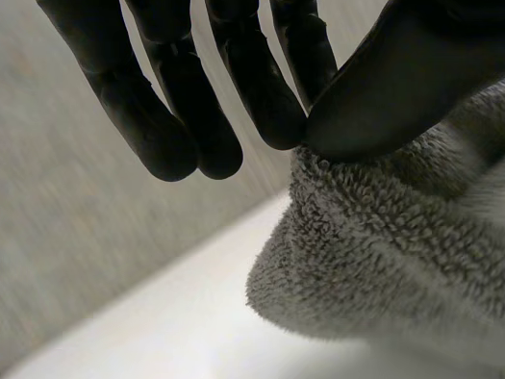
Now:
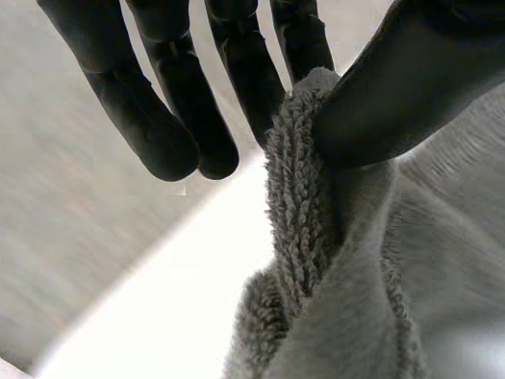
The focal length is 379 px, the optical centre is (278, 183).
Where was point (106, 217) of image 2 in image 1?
[106, 237]
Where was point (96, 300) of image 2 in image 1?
[78, 320]
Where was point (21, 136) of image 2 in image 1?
[40, 142]
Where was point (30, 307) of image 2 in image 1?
[9, 317]
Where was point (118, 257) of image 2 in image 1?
[110, 279]
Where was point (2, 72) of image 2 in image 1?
[35, 78]
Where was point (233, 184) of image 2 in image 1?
[240, 225]
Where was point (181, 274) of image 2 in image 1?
[170, 314]
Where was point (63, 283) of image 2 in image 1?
[49, 297]
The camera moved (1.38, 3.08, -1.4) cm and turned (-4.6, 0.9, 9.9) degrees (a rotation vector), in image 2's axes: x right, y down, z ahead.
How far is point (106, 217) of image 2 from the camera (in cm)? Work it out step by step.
Same point in image 1: (106, 237)
Lens distortion: small
With the camera's turn undone = (106, 237) rotated by (4.6, -0.9, -9.9) degrees = (110, 236)
Parallax in y = 236 − 217 = 19 px
Pixels from centre = 236 − 183 = 53 px
Depth = (focal length × move down − pixels from centre × move ahead) ÷ parallax = (379 × 3.08 − 53 × (-1.4)) ÷ 19 = (1167.32 − (-74.2)) ÷ 19 = 1241.52 ÷ 19 = 65.3 cm
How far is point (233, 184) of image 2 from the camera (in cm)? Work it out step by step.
Same point in image 1: (240, 225)
Lens distortion: small
With the camera's turn undone = (240, 225) rotated by (4.6, -0.9, -9.9) degrees = (239, 201)
Parallax in y = 201 − 184 = 17 px
Pixels from centre = 201 − 183 = 18 px
Depth = (focal length × move down − pixels from centre × move ahead) ÷ parallax = (379 × 3.08 − 18 × (-1.4)) ÷ 17 = (1167.32 − (-25.2)) ÷ 17 = 1192.52 ÷ 17 = 70.1 cm
